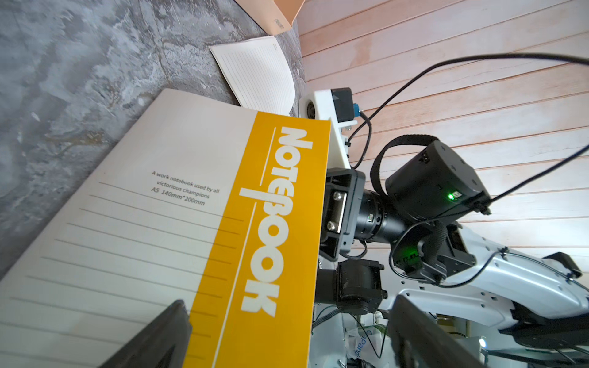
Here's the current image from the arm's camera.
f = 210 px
Seen from the camera, the spot at pixel [358, 292] lies at a depth of 36.3 cm.
The spot at pixel [236, 25] sits 28.1 cm from the camera.
The camera is separated from the spot at pixel [418, 224] by 20.5 cm.
Of the spot at pixel [274, 350] and the spot at pixel [172, 161], the one with the larger depth is the spot at pixel [172, 161].
